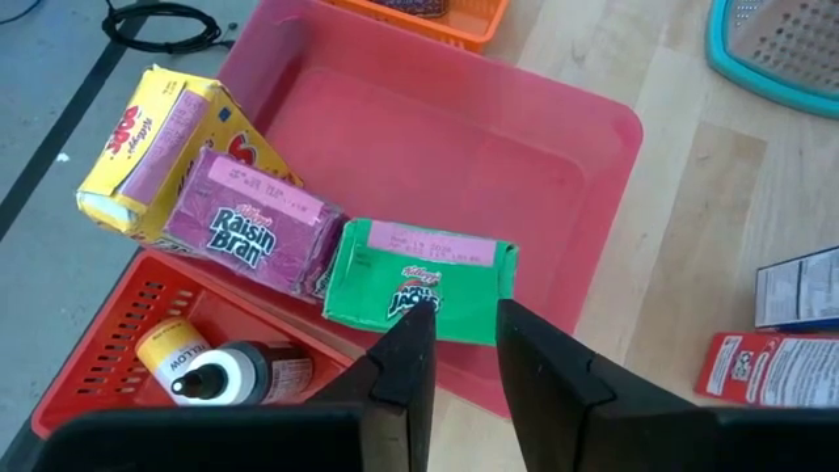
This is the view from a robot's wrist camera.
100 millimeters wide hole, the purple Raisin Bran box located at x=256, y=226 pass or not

yes

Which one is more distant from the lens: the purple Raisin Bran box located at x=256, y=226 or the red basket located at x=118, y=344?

red basket

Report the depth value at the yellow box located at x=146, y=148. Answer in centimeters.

17.9

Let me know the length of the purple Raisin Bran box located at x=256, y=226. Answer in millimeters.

71

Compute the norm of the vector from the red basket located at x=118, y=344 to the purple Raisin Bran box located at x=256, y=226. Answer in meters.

0.152

